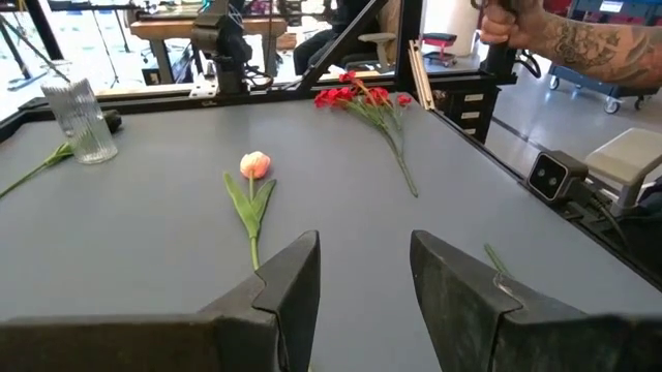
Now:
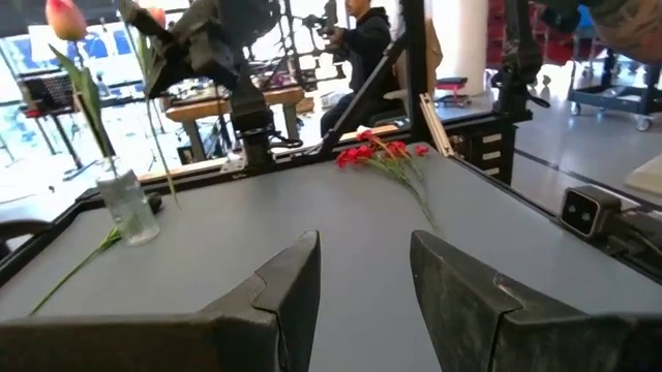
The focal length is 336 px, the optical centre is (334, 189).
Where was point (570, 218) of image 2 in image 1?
[537, 182]
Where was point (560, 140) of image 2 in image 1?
[534, 112]
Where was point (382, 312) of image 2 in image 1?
[346, 253]
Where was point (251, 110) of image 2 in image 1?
[227, 34]
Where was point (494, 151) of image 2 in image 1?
[474, 111]
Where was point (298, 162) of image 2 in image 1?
[274, 97]
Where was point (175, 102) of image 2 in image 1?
[141, 16]
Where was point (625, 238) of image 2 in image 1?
[584, 205]
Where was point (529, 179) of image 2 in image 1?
[499, 147]
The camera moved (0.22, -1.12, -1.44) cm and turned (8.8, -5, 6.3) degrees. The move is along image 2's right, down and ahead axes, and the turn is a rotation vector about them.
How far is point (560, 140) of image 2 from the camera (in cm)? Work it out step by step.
Same point in image 1: (534, 112)
Lens distortion: small
Corrected for the turn = (534, 112) rotated by (-8.8, 5, -6.3) degrees = (562, 139)
Parallax in x = 562 − 560 = 2 px, too small to triangulate
Estimated depth ≈ 281.0 cm
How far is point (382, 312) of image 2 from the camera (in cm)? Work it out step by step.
Same point in image 1: (346, 253)
Lens distortion: small
Corrected for the turn = (346, 253) rotated by (-8.8, 5, -6.3) degrees = (387, 306)
Parallax in y = 306 − 312 = -6 px, too small to triangulate
Estimated depth ≈ 31.8 cm
